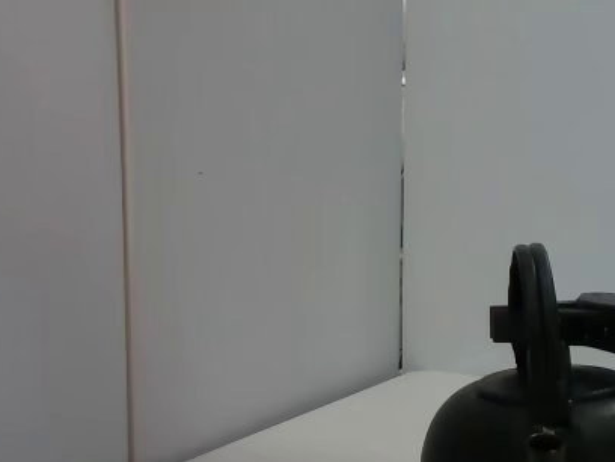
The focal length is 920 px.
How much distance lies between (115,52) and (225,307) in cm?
21.1

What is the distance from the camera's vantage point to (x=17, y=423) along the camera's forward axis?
546 mm

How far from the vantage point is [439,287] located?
94.4 cm

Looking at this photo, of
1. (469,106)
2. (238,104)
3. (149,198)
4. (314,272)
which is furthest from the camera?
(469,106)

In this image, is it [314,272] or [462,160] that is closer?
[314,272]

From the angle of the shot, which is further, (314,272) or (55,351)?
(314,272)

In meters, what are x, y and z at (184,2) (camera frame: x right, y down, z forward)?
(-0.086, -0.160, 0.658)

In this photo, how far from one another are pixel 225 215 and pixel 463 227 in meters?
0.312

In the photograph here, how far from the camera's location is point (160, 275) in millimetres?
645

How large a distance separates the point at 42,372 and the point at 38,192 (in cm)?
10.9

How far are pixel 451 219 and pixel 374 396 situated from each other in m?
0.202

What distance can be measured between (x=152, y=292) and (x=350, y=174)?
0.283 m

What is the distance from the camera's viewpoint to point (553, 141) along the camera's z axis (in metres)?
0.870

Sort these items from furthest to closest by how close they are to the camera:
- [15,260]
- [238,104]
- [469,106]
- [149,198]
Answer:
[469,106] > [238,104] > [149,198] > [15,260]

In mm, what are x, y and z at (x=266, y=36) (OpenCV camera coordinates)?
(-33, -153, 739)

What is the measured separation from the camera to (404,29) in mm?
944

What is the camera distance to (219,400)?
70.3 cm

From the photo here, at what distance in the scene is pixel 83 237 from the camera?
58.4cm

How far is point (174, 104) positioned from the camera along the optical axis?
25.65 inches

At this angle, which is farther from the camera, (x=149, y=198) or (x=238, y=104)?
(x=238, y=104)

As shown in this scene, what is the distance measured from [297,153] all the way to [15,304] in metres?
0.312

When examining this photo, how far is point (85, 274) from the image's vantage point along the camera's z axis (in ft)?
1.924

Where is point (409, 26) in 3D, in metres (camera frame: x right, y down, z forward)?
(0.103, -0.206, 0.941)
